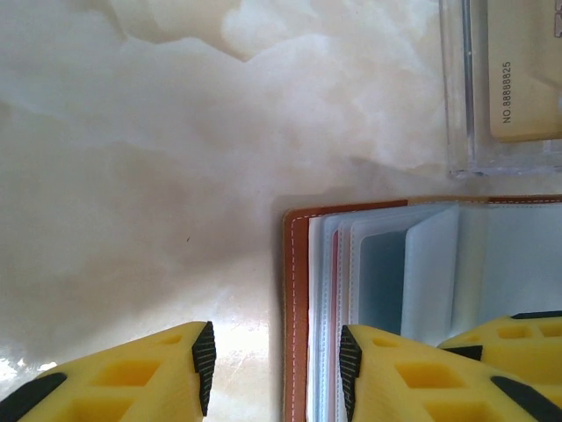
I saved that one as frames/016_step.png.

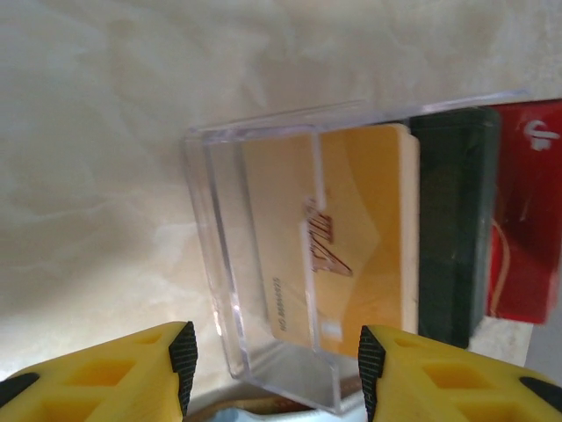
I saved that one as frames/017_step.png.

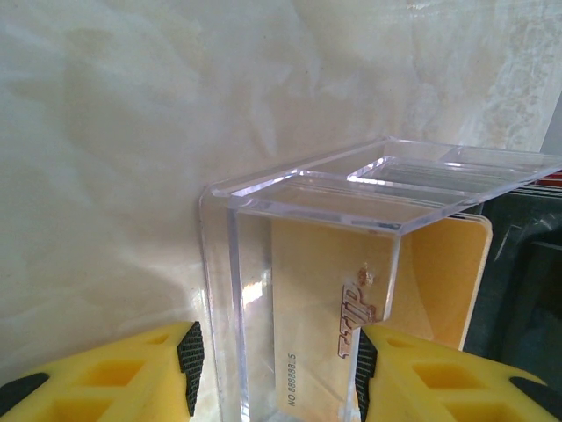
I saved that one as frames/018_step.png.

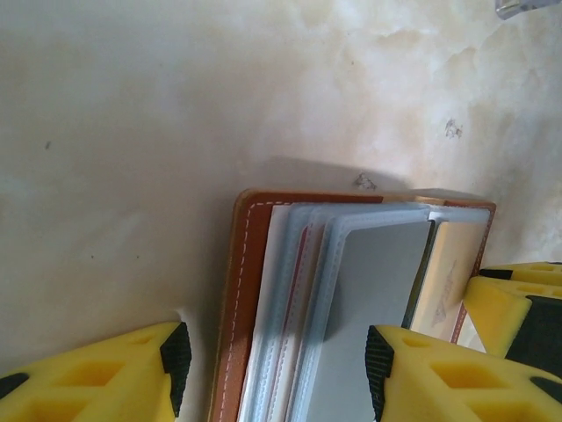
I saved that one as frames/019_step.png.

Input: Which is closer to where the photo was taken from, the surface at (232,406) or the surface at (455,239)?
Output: the surface at (232,406)
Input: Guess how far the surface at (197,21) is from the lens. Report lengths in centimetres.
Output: 7.4 cm
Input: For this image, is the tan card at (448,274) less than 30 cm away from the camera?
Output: yep
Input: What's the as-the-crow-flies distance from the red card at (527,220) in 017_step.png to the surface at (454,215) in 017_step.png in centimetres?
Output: 3.9 cm
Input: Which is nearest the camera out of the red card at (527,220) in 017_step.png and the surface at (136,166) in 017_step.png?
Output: the surface at (136,166) in 017_step.png
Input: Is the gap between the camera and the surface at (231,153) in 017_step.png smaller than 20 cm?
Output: yep
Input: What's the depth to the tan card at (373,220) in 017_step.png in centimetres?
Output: 10.8 cm
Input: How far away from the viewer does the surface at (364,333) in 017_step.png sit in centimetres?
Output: 8.9 cm
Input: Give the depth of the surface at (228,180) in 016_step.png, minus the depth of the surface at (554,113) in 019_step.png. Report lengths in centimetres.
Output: -8.6 cm
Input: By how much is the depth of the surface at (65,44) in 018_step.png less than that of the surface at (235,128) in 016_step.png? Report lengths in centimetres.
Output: 4.9 cm
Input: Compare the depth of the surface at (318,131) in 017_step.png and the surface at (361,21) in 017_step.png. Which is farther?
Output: the surface at (361,21) in 017_step.png
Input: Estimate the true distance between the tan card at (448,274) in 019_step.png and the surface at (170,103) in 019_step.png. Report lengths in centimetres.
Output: 13.5 cm
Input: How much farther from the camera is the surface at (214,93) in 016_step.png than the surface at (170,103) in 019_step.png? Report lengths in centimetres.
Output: 2.9 cm
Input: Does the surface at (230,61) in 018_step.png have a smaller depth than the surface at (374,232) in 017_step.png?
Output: yep
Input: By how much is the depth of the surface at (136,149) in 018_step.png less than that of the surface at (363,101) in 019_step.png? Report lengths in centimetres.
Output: 3.5 cm
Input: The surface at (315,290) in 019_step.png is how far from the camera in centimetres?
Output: 9.4 cm
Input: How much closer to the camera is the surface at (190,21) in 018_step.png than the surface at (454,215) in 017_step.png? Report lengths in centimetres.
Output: 4.2 cm
